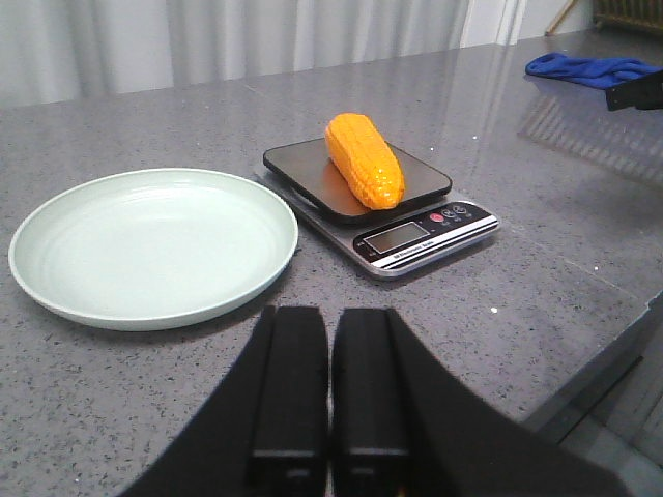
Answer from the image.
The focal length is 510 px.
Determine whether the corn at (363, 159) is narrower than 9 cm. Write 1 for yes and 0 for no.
1

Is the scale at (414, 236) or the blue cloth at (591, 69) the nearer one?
The scale, by the look of it.

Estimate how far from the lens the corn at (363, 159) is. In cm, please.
It's about 41.6 cm away.

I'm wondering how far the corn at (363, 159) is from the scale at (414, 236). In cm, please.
7.6 cm or so.

